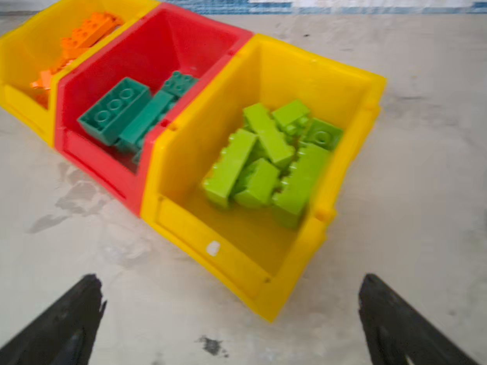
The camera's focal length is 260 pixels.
Suppose you stand behind the camera facing the same way. Which shoulder, left or right, is the yellow bin at (341, 98) farther from?
Left
Suppose a robot must pull the yellow bin at (341, 98), not push it, so it lines up with the image centre. Which side of the yellow bin at (341, 98) should the gripper hold, right or left?
Left
